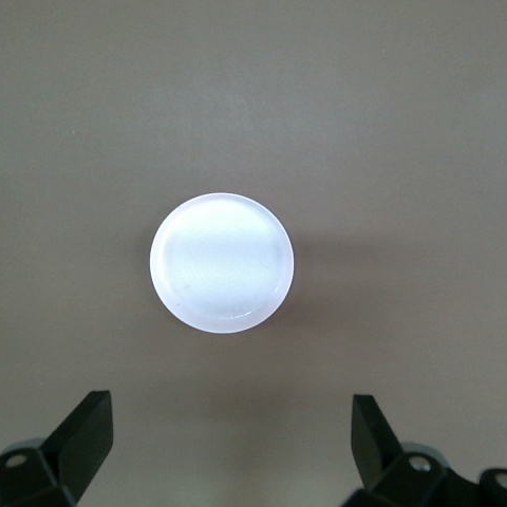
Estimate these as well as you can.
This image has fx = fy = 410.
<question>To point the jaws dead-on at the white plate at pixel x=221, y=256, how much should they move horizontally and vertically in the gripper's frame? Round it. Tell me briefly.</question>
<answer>I'd say 4 centimetres left and 1 centimetre up.</answer>
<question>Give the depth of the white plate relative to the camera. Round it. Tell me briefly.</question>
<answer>About 54 centimetres from the camera.</answer>
